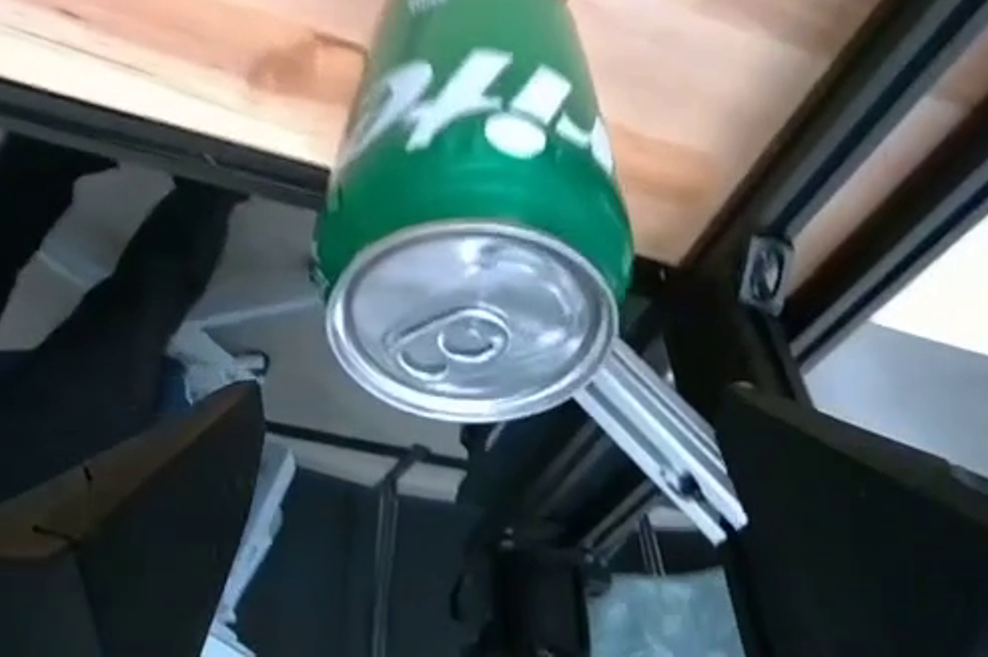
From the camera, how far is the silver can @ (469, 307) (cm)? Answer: 12.1 centimeters.
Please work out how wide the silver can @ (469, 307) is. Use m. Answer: 0.056 meters.
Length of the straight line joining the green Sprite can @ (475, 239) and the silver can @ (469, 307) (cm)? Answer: 1.5 centimeters.
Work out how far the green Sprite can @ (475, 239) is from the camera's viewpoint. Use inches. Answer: 4.4 inches.
